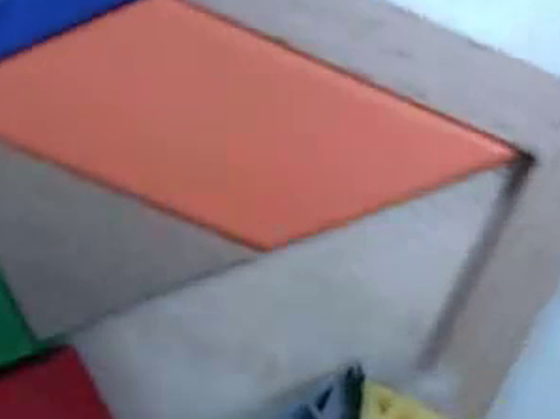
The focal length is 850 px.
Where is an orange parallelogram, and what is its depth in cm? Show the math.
Location: (211, 123)
Opposite edges: (182, 216), (254, 34)
Apparent size = √((254 − 182)² + (216 − 34)²) = 196 px
Actual size ≈ 2.7 cm
Distance = focal length × actual size / apparent size = 850 × 2.7 / 196 = 11.7 cm
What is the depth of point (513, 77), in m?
0.11
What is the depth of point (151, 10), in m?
0.11
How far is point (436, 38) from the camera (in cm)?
11.2
